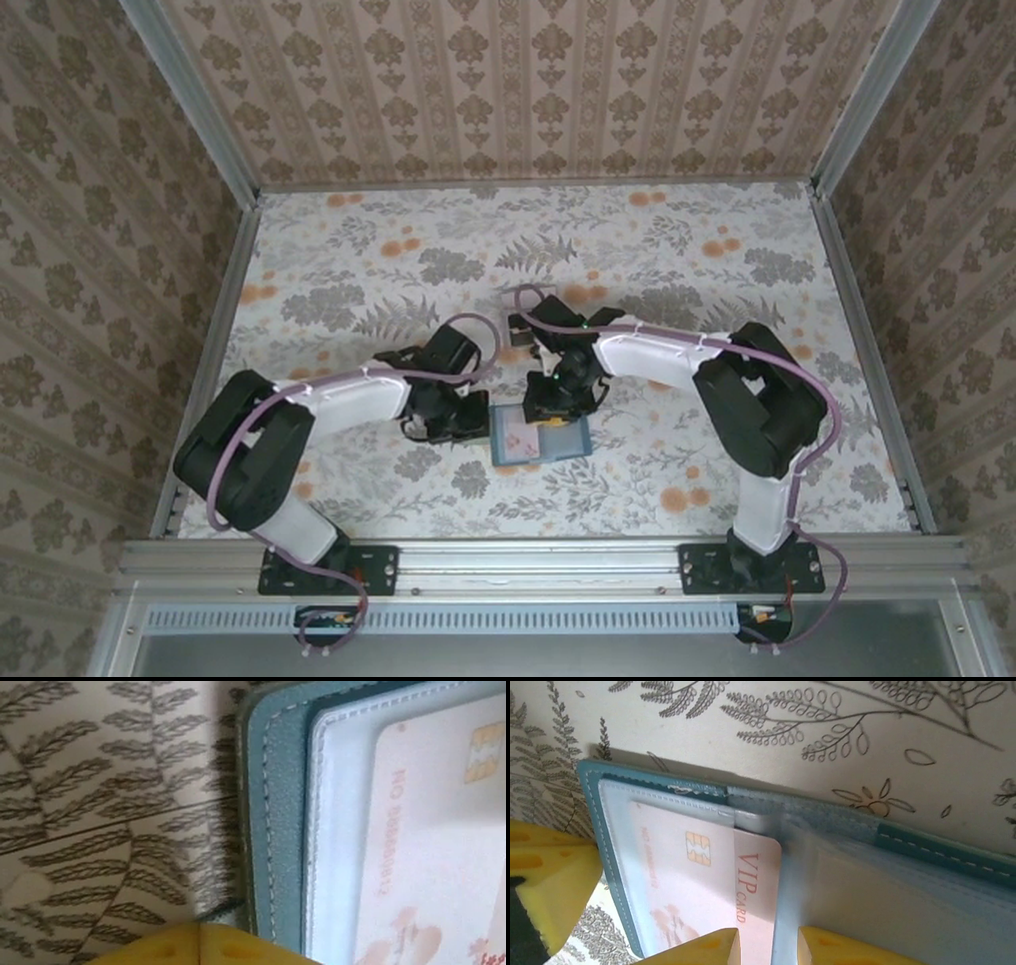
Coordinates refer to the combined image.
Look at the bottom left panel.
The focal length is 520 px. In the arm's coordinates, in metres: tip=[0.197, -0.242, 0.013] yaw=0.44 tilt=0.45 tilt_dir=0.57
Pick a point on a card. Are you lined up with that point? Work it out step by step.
Card: at (458, 837)
Where the gripper would land: (193, 940)
Offset right in the picture ~ 0.054 m
Offset up in the picture ~ 0.012 m
Picture right, in the arm's axes = (cos(yaw), sin(yaw)) = (cos(0.44), sin(0.44)) = (0.905, 0.426)
Picture up, in the arm's axes = (-sin(yaw), cos(yaw)) = (-0.426, 0.905)
Move = offset right * picture right + offset up * picture up = 0.054 * (0.905, 0.426) + 0.012 * (-0.426, 0.905) = (0.044, 0.034) m
Goal = tip + move = (0.197, -0.242) + (0.044, 0.034) = (0.241, -0.208) m
Length of the move = sqrt(0.044**2 + 0.034**2) = 0.056 m
Lined up (within 0.02 m)? 0.056 >= 0.02, so no
